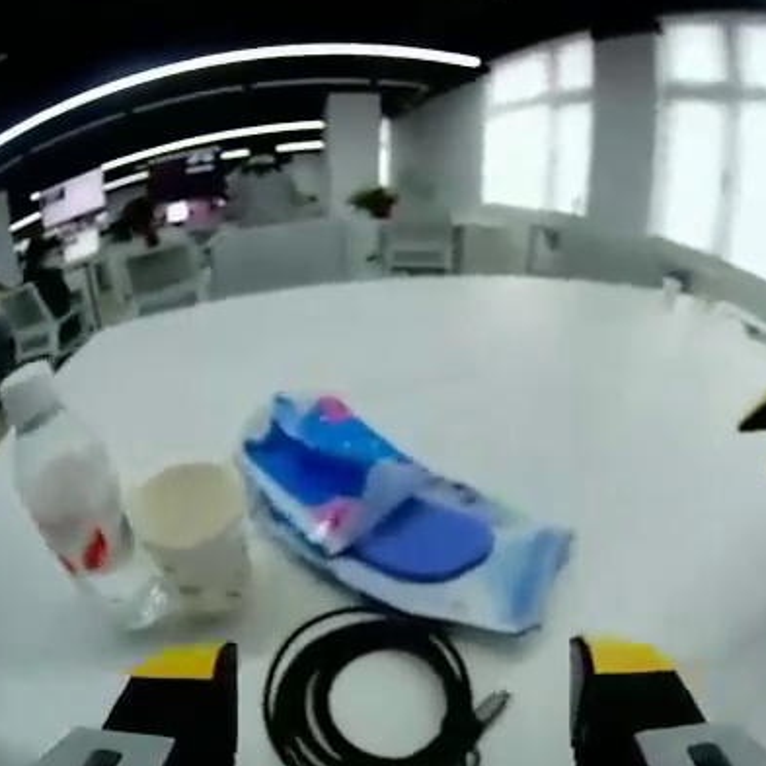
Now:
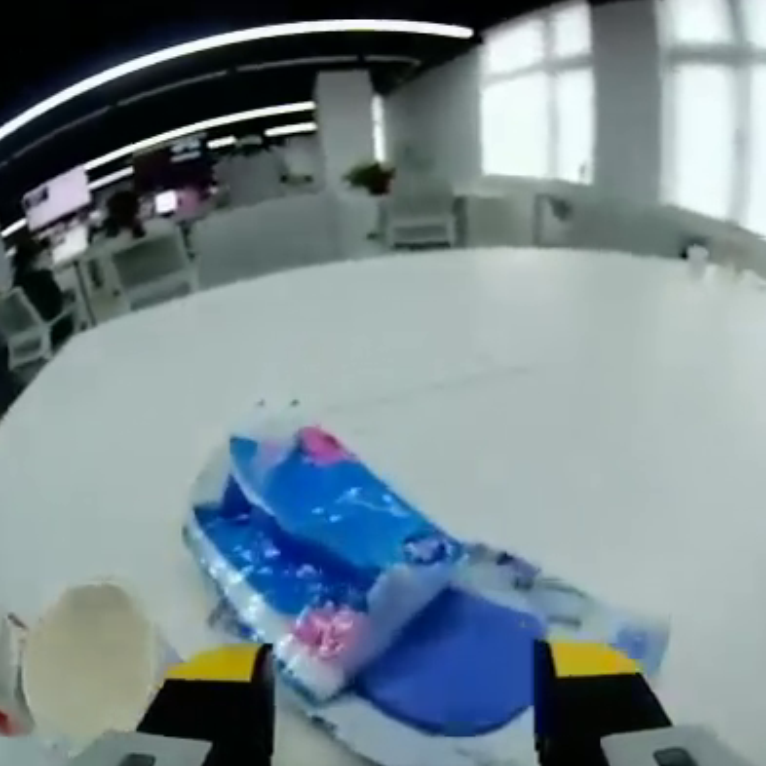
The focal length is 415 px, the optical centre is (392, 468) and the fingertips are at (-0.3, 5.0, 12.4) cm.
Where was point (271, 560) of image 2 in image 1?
[297, 474]
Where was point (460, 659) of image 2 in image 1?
[425, 536]
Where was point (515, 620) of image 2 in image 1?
[463, 518]
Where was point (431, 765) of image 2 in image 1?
[403, 598]
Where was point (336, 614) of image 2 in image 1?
[341, 503]
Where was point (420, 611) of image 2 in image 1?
[395, 507]
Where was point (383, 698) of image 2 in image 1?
[370, 557]
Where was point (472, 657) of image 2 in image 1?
[433, 536]
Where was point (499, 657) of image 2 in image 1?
[451, 538]
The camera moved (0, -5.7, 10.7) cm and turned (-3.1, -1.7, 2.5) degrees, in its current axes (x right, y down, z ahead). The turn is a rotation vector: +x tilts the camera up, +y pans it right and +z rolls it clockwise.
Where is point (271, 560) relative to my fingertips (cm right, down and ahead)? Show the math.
In image 1: (297, 474)
Lens distortion: small
With the camera's turn undone = (297, 474) rotated by (3.1, 1.7, -2.5) degrees = (310, 455)
Parallax in y = 455 - 560 = -105 px
Pixels from centre = 455 - 468 = -13 px
Depth = (focal length * move down - pixels from centre * move ahead) / parallax = (415 * (-5.7) - (-13) * 10.7) / (-105) = (-2365.5 - (-139.1)) / (-105) = -2226.4 / (-105) = 21.2 cm
Right of the camera ~ -6.5 cm
Down from the camera ~ 4.9 cm
Offset = (right, down, depth) - fingertips = (-6.5, 4.9, 21.2) - (-0.3, 5.0, 12.4) = (-6.2, -0.1, 8.8) cm
Between the fingers? no
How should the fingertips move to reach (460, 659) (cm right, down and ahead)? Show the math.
In image 1: (425, 536)
Lens distortion: too large to triangulate
Depth by eye ~ 17.4 cm
Right of the camera ~ 3.1 cm
Down from the camera ~ 8.8 cm
Offset = (right, down, depth) - fingertips = (3.1, 8.8, 17.4) - (-0.3, 5.0, 12.4) = (3.4, 3.8, 5.0) cm
Between the fingers? no
